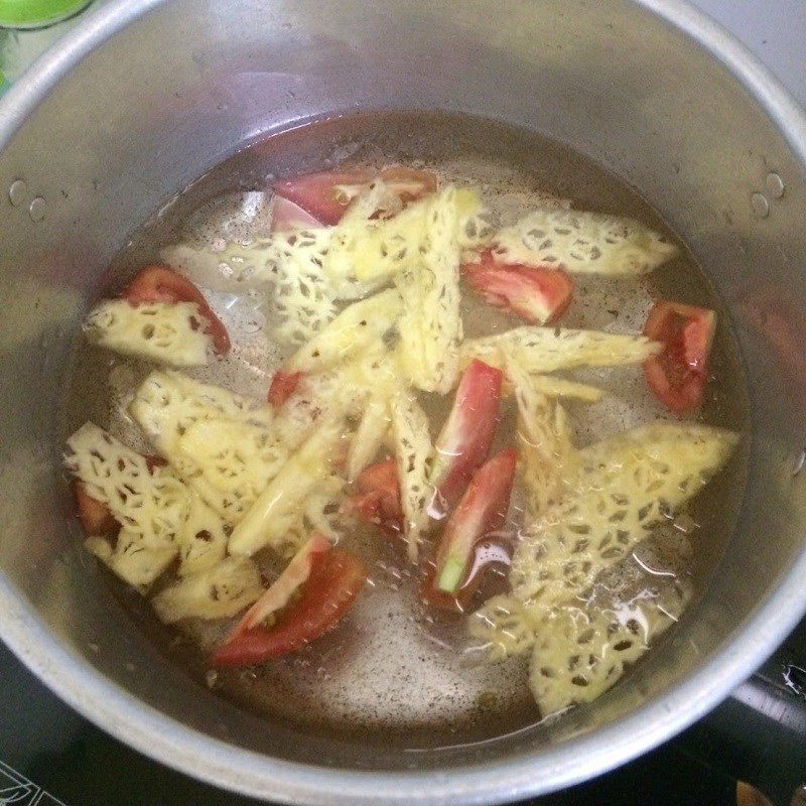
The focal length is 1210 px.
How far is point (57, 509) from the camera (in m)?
0.359
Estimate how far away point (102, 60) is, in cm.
35.6
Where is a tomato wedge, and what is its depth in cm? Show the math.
Pixel: (349, 186)
Edge pixels: (276, 194), (435, 178)
Span in pixels = √((435 − 276)² + (194 − 178)²) = 160 px
Actual span ≈ 5.3 cm
Depth = focal length × actual span / span in pixels = 1210 × 5.3 / 160 = 40.1 cm
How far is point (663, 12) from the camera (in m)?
0.340
